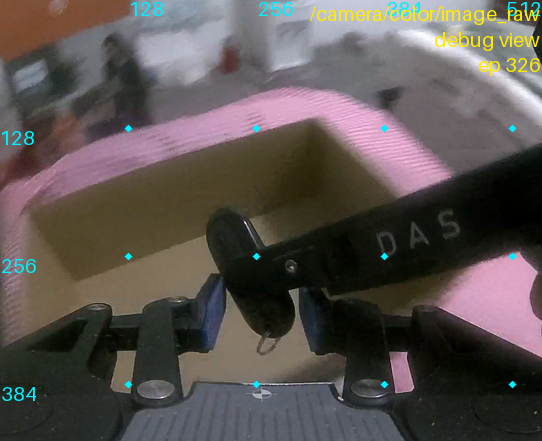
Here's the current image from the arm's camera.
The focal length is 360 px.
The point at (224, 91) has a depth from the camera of 1542 mm.
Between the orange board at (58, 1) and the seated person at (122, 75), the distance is 328 mm.
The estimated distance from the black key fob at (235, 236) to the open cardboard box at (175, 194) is 214 mm.
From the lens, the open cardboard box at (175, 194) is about 341 mm away.
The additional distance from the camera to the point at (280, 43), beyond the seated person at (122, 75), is 594 mm.
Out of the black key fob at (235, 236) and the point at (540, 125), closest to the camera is the black key fob at (235, 236).
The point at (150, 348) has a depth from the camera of 79 mm.
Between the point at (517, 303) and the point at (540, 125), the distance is 353 mm.
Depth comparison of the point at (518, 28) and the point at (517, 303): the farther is the point at (518, 28).
